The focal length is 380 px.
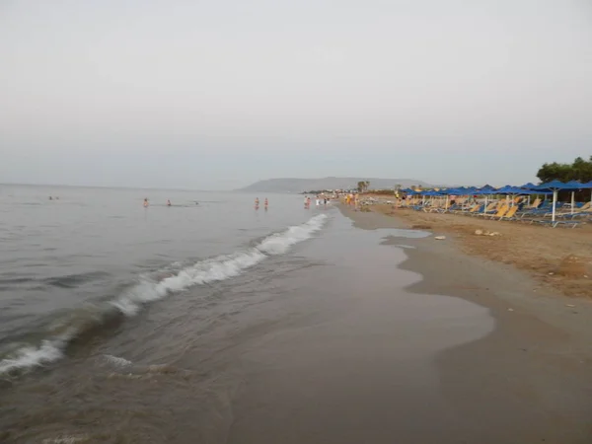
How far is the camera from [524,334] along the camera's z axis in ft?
15.9

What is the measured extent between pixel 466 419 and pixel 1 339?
17.6 feet

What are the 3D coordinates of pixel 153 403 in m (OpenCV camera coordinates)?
(-1.27, 1.61, 3.39)

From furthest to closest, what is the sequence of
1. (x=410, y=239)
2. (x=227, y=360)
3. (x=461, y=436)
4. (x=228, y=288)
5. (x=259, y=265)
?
(x=410, y=239) → (x=259, y=265) → (x=228, y=288) → (x=227, y=360) → (x=461, y=436)

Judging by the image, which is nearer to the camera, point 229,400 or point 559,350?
point 229,400

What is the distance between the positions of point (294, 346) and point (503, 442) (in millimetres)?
2428

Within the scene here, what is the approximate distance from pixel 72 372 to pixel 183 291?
11.8 ft

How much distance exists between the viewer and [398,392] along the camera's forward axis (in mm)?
3479

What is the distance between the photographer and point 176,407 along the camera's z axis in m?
3.32

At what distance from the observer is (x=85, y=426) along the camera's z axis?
3.06 metres

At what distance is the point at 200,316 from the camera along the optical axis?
236 inches

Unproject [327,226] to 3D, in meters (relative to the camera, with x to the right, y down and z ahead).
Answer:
(1.93, 0.28, 23.70)

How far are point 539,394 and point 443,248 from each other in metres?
9.80

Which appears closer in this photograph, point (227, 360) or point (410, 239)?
point (227, 360)

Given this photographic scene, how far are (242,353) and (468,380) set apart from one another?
2.42 meters

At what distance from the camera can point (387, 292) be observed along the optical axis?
23.6 feet

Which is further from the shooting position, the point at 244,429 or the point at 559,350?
the point at 559,350

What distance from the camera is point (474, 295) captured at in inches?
268

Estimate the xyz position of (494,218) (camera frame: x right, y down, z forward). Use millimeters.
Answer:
(13150, -228, 25203)

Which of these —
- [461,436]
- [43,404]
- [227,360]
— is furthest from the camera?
[227,360]

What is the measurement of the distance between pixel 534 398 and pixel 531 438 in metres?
0.67

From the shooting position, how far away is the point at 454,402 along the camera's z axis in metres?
3.29

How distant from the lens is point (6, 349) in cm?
451
